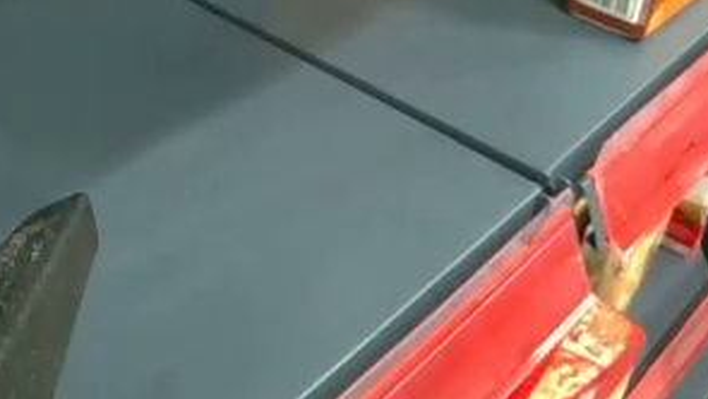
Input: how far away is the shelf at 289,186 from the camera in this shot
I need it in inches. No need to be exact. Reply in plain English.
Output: In this image, the depth of the shelf at 289,186 is roughly 11 inches.
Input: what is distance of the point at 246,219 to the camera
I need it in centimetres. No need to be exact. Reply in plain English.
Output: The z-distance from the camera to the point at 246,219 is 26 centimetres.
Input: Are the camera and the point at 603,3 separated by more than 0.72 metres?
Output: no
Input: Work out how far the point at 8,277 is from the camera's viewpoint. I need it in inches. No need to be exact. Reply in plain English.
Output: The point at 8,277 appears at a camera distance of 4 inches.
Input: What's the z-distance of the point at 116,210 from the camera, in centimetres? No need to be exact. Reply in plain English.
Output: From where the picture was taken, the point at 116,210 is about 26 centimetres away.
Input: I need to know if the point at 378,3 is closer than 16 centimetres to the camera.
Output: no
